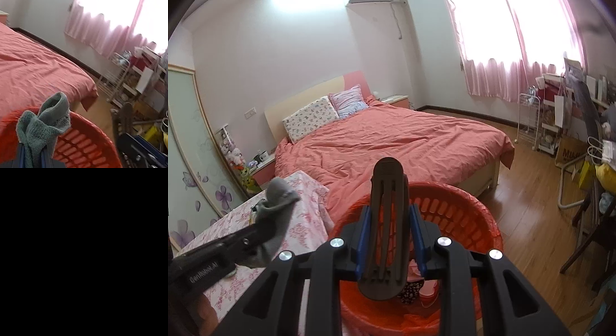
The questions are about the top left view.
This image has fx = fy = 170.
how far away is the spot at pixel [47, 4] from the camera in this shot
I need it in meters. approximately 2.66 meters
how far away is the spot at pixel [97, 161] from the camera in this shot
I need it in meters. approximately 0.38 meters
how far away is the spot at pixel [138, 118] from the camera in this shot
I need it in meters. approximately 1.89 meters
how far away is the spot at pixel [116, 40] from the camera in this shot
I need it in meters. approximately 2.26 meters
